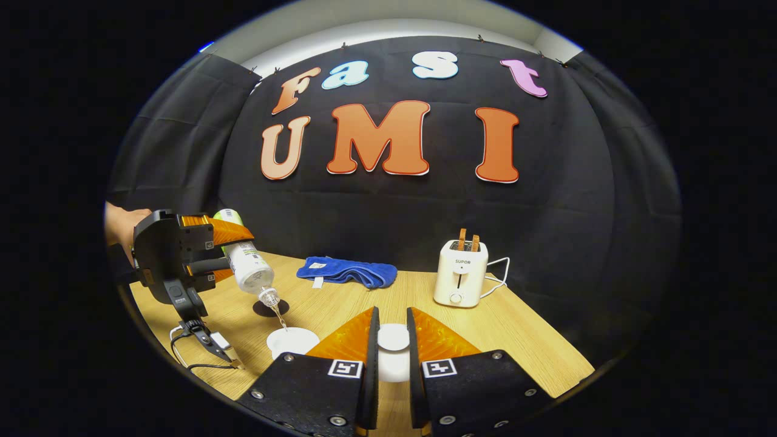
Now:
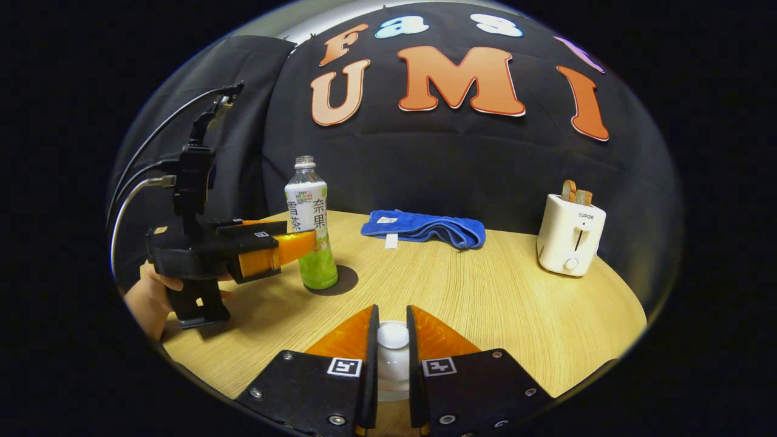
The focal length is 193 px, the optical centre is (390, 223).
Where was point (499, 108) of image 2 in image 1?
[405, 169]
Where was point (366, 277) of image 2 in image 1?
[292, 309]
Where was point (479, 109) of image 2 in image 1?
[388, 171]
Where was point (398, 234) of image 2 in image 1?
[323, 277]
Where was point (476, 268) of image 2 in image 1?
[377, 303]
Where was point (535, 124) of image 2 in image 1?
[438, 179]
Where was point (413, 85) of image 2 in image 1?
[339, 148]
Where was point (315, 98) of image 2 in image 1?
[264, 149]
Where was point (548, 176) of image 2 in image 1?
[450, 224]
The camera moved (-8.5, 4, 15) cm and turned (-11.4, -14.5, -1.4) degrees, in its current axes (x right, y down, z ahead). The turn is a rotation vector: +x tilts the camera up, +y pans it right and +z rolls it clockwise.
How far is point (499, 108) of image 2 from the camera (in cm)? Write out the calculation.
Match in image 1: (405, 169)
Lens distortion: too large to triangulate
Estimated depth ≈ 36.6 cm
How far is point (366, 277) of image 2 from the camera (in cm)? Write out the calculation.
Match in image 1: (292, 309)
Lens distortion: too large to triangulate
Estimated depth ≈ 32.2 cm
